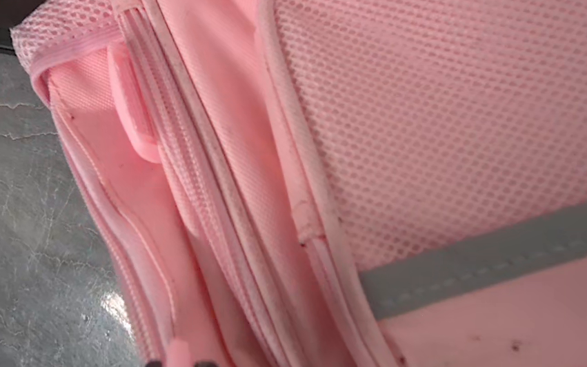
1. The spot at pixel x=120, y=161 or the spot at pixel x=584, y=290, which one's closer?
spot at pixel x=584, y=290
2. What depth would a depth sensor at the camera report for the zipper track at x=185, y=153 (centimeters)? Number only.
14.2
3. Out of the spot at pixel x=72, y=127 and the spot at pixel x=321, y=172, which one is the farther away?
spot at pixel x=72, y=127
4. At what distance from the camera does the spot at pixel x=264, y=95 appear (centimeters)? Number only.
14.1
